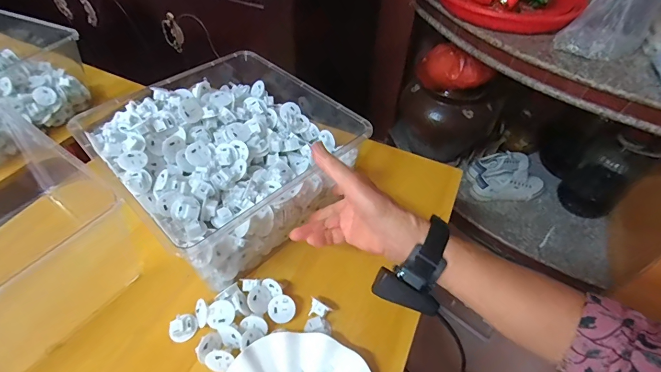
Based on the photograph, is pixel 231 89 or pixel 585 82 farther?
pixel 585 82

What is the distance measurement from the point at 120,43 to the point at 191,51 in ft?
1.08

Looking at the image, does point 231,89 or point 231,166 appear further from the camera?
point 231,89

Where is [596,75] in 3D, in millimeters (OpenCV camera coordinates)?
(550, -229, 746)

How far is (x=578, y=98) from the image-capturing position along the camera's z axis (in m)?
0.75

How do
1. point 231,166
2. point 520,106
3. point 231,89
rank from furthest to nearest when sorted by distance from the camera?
point 520,106 → point 231,89 → point 231,166

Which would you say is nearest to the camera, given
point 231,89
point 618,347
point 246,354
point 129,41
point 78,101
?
point 618,347

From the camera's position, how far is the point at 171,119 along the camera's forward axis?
496 millimetres

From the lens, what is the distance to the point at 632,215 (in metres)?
1.05

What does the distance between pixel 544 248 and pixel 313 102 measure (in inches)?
34.59

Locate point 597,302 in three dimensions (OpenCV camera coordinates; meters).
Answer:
(0.239, 0.104, 0.324)

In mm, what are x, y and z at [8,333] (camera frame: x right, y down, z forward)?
(-372, 171, 417)

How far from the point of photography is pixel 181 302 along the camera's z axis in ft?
1.62

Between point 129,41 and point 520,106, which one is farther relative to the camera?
point 520,106

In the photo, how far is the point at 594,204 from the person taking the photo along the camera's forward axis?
1116 millimetres

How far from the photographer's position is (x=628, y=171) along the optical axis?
100.4cm

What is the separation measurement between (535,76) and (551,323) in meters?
0.64

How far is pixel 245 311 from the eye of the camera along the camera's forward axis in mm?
439

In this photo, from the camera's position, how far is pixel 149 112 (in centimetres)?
50.0

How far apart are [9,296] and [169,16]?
0.63 meters

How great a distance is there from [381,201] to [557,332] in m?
0.20

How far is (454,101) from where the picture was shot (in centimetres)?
110.2

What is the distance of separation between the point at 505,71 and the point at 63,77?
938mm
